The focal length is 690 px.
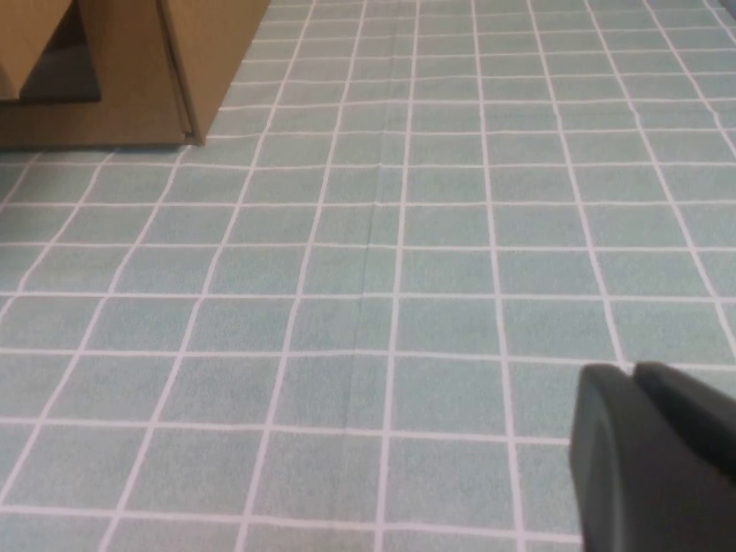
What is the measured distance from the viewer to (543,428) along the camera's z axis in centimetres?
26.8

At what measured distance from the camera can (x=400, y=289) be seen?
335 millimetres

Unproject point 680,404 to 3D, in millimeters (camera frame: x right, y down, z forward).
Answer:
(44, 17, 96)

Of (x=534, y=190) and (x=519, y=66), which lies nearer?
(x=534, y=190)

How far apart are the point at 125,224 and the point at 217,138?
0.325 ft

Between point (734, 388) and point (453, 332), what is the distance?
113 mm

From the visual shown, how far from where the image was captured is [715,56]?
1.646 feet

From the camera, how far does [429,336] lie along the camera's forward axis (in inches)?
12.19

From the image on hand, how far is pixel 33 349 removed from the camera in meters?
0.322

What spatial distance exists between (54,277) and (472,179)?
233 mm

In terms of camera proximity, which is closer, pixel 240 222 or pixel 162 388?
pixel 162 388

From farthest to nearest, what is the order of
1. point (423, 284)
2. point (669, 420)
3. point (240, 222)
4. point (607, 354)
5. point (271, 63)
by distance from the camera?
point (271, 63) > point (240, 222) > point (423, 284) > point (607, 354) > point (669, 420)

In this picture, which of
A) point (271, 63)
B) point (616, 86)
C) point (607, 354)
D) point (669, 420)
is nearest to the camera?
point (669, 420)

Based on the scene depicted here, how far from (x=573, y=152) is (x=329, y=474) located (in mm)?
259

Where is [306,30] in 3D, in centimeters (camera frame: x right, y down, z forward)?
(-4.4, -21.4, 58.9)

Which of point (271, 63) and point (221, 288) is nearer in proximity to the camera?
point (221, 288)

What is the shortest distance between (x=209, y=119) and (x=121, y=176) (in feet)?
0.238

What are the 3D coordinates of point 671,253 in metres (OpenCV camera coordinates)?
(0.152, -0.015, 0.342)

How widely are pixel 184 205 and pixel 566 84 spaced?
0.273 meters

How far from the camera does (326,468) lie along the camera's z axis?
26.1cm

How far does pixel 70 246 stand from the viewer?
0.380 meters

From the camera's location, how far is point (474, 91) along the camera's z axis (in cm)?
48.6

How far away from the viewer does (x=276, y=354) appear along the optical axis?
0.308 meters
